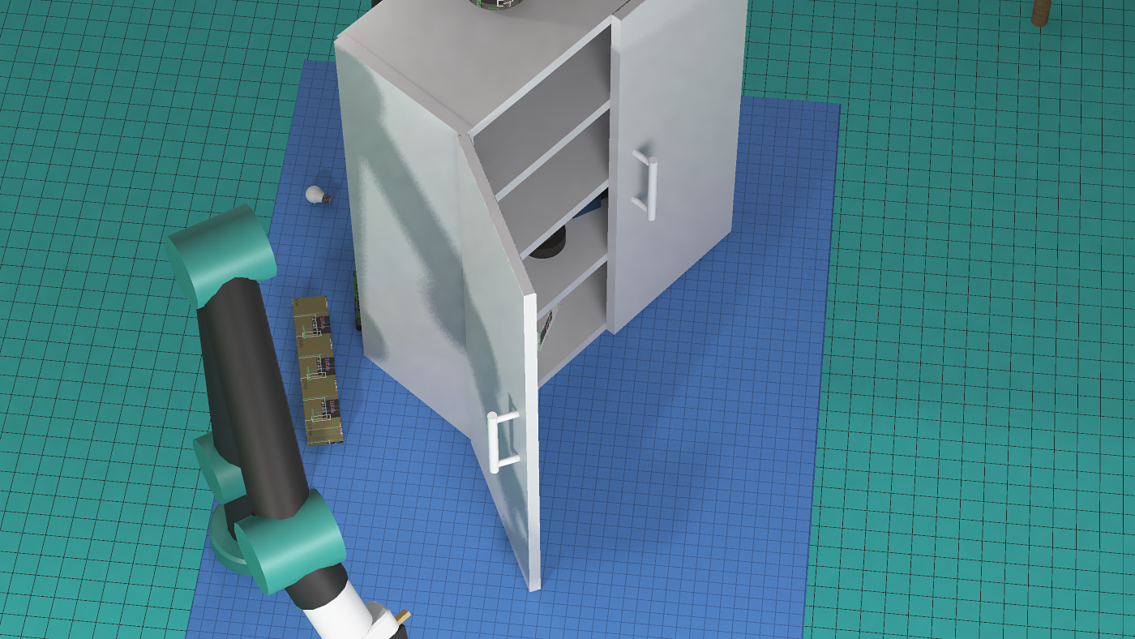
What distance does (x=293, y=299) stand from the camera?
12.610 feet

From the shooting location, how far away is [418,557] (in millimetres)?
3665

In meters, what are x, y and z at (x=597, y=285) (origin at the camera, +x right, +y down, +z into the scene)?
(0.038, -0.044, 3.882)

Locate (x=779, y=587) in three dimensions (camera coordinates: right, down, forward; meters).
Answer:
(0.255, 0.322, 3.640)

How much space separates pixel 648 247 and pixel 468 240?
459 millimetres

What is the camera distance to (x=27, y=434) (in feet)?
15.029

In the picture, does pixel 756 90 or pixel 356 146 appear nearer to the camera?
pixel 356 146

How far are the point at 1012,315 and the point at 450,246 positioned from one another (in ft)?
4.919

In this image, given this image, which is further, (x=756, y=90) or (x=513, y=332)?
(x=756, y=90)

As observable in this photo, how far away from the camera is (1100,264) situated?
4766 mm

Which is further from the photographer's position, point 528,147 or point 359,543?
point 359,543

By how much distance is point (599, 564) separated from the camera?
3659 mm

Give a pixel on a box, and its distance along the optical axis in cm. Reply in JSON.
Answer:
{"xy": [317, 370], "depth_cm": 378.0}

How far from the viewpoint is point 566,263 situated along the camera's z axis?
3718mm

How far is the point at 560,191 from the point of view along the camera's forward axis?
11.799ft

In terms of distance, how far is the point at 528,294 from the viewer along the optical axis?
3144mm

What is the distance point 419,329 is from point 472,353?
0.128 m

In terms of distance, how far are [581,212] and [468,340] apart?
0.932ft
